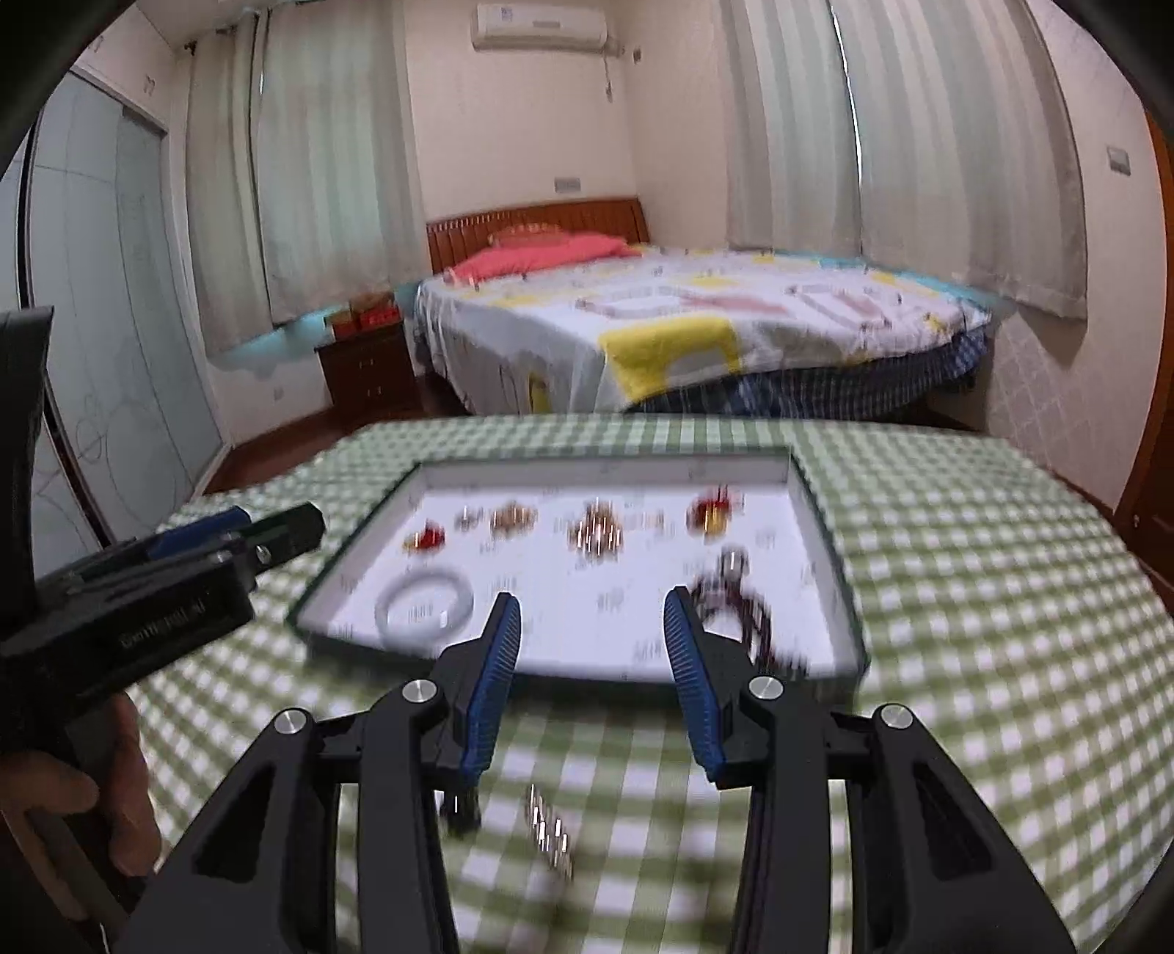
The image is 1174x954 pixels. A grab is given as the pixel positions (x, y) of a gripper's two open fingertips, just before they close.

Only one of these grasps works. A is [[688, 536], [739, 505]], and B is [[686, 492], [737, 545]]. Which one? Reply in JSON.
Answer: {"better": "A", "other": "slips"}

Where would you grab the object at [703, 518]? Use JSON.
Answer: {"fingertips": [[683, 528], [740, 509]]}

